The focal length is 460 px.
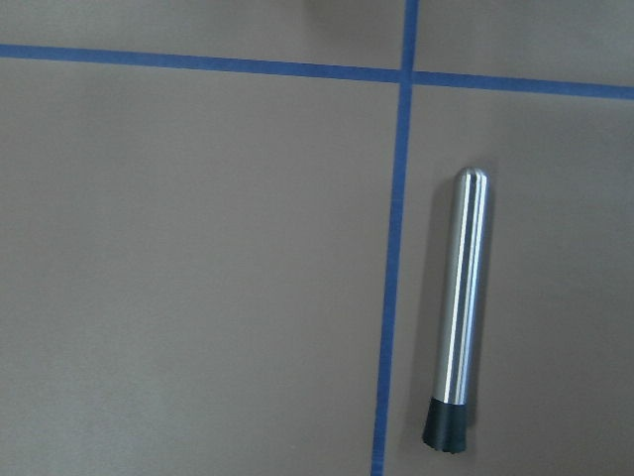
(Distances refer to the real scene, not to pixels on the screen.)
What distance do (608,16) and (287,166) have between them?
0.266 metres

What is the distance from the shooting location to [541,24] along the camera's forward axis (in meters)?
0.345

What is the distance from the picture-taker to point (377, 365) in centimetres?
35.9

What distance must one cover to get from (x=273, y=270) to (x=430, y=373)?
0.479 feet

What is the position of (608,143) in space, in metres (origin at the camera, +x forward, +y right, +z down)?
(0.348, 0.221, -0.074)

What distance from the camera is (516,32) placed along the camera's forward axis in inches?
13.61

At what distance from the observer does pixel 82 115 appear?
0.355 m

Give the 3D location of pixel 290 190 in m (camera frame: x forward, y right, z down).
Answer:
(0.355, -0.021, -0.038)

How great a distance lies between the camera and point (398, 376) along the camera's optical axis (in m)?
0.359

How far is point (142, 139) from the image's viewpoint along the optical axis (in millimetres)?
355

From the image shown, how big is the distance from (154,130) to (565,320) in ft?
1.144

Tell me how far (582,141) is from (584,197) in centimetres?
4.3

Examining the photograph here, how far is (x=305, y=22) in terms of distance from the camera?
34.8cm

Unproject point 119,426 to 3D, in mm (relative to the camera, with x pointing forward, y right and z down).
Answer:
(367, -158, 148)

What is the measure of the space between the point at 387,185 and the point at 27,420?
343 mm

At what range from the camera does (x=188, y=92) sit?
35.3 centimetres

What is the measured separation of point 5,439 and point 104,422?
0.275 feet

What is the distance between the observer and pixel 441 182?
1.154 ft
